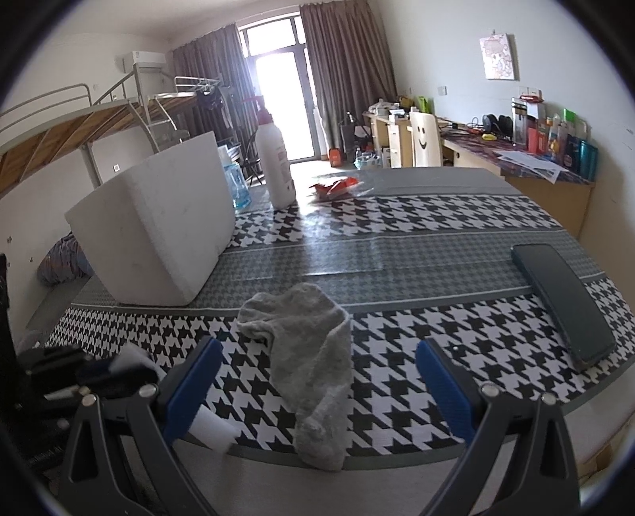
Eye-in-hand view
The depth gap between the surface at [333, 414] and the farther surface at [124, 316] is 0.13 meters.
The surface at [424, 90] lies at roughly 1.81 meters from the camera.
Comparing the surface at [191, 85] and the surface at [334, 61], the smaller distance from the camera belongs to the surface at [191, 85].
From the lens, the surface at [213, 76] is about 2.56 meters away.
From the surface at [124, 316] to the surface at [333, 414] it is 0.30 meters.
